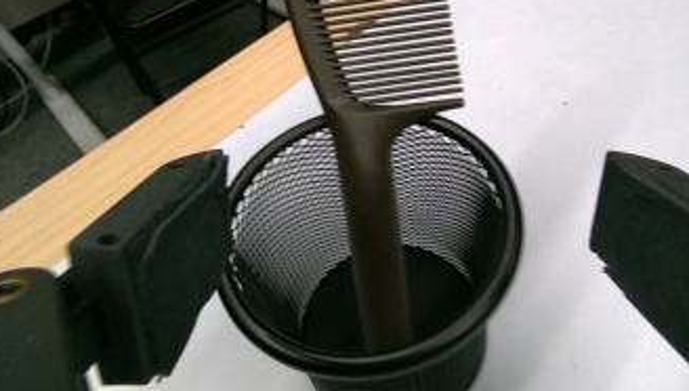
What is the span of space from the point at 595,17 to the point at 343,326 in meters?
0.286

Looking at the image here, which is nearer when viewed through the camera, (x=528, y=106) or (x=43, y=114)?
(x=528, y=106)

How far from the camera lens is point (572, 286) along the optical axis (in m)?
0.206

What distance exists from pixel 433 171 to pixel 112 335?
121 millimetres

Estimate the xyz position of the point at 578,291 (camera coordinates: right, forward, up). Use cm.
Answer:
(10.9, 20.5, -4.4)

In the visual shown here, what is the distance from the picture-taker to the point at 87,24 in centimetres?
172.7

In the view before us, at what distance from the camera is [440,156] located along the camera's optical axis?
0.157 m

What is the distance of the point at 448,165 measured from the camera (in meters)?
0.157

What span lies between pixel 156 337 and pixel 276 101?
260 mm

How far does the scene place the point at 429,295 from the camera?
0.210 meters

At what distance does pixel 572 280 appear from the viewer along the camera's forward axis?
208 millimetres

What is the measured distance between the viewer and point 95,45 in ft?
5.436

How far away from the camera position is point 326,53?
0.436 ft

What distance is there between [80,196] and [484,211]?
28.8cm

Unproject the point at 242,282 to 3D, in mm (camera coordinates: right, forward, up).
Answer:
(-28, 133, -24)

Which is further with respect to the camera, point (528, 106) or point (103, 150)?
point (103, 150)

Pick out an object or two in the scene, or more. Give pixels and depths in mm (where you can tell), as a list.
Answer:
- black mesh cup [282,207]
- dark brown comb [377,17]: 130 mm

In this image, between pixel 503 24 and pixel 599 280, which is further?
pixel 503 24
